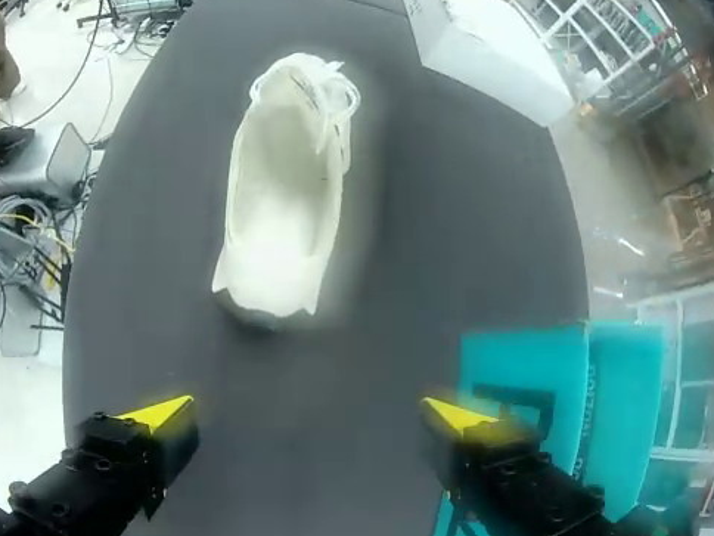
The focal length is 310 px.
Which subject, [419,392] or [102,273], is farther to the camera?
[419,392]

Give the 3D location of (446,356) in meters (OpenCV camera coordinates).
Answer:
(0.095, 0.090, 0.306)

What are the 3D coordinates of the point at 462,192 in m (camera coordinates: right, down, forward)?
(0.133, -0.094, 0.366)

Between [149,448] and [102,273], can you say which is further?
[102,273]

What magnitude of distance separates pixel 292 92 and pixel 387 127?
20.4cm

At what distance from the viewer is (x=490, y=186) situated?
1.273 ft

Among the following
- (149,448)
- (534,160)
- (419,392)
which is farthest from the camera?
(534,160)

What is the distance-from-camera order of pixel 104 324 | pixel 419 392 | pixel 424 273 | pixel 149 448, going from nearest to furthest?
pixel 149 448 < pixel 104 324 < pixel 419 392 < pixel 424 273

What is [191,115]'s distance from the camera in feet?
0.92

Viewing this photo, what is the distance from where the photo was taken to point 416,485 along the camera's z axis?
0.869 ft

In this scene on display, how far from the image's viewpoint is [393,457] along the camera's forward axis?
0.868ft

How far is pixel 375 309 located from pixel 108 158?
12.83 inches

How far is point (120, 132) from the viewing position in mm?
250

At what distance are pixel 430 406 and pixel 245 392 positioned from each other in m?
0.19

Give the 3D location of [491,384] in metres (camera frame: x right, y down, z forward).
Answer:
(0.129, 0.104, 0.256)

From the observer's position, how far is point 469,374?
0.29 meters

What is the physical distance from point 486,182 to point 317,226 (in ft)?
0.94

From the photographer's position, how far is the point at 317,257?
20.0cm

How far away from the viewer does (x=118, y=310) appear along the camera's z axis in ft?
0.71

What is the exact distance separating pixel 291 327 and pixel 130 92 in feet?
4.94

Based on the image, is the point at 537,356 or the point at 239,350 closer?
the point at 537,356

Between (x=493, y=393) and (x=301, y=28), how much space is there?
1.739 feet

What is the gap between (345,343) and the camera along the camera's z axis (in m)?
0.28
